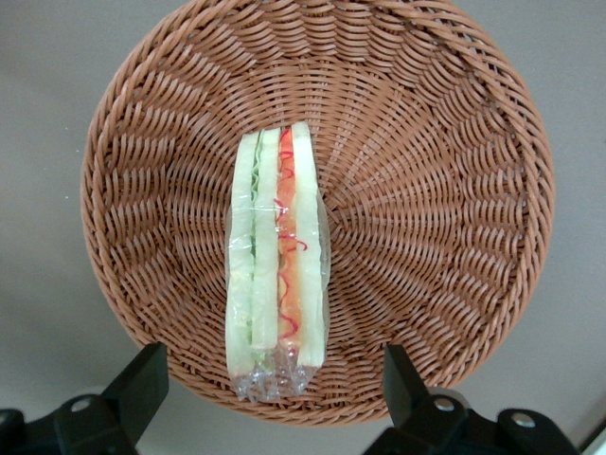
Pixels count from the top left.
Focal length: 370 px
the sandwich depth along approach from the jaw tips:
3.4 cm
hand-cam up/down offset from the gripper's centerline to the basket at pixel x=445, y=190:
6.6 cm up
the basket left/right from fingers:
11.1 cm to the right
